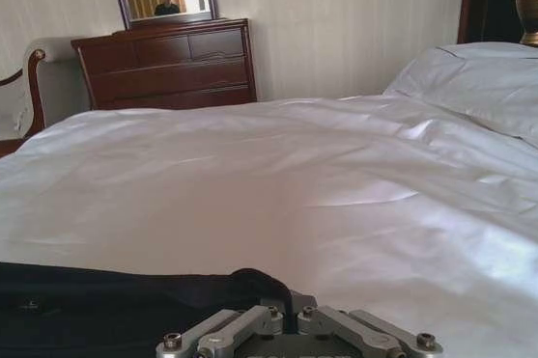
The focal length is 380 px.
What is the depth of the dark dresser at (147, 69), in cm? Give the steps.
Real size ≈ 113.5 cm
Endpoints: (85, 76), (251, 59)
Apparent size = √((251 - 85)² + (76 - 59)²) = 167 px
Depth = focal length × real size / apparent size = 380 × 113.5 / 167 = 258.3 cm
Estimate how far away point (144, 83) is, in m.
2.576
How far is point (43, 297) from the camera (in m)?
0.285
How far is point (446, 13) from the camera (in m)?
2.807
